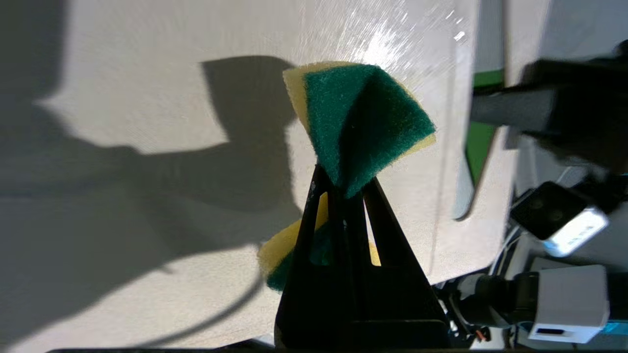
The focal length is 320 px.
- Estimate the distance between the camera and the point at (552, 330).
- 17.2 inches
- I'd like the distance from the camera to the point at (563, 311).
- 16.9 inches
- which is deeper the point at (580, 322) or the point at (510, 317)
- the point at (510, 317)
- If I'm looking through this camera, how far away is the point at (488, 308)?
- 20.1 inches
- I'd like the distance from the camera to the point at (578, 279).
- 17.5 inches
